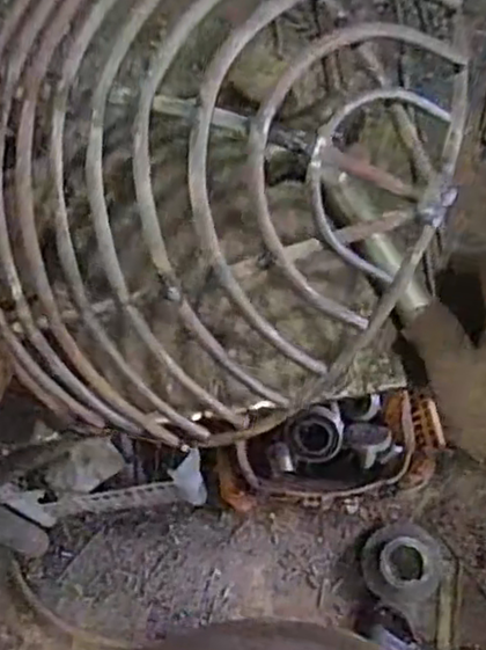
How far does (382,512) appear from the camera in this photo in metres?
1.302

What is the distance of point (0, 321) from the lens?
344mm

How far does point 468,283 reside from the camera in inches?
18.23

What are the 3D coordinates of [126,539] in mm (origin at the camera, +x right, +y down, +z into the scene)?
(-199, 370, 1295)

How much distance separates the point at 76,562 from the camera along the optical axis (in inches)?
50.73

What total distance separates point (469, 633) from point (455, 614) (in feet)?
0.119

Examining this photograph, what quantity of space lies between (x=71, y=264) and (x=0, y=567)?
3.645 feet

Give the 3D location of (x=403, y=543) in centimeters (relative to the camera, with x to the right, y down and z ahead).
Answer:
(27.1, 37.4, 128.2)

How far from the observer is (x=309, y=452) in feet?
3.917

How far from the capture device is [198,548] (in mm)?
1295

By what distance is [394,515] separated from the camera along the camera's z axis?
1300 mm

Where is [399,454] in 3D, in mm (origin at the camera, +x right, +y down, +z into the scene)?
(240, 204, 1181)

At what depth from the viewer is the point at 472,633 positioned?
121.0 cm

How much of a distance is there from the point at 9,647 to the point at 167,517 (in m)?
0.342

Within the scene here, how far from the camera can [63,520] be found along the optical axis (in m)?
1.292
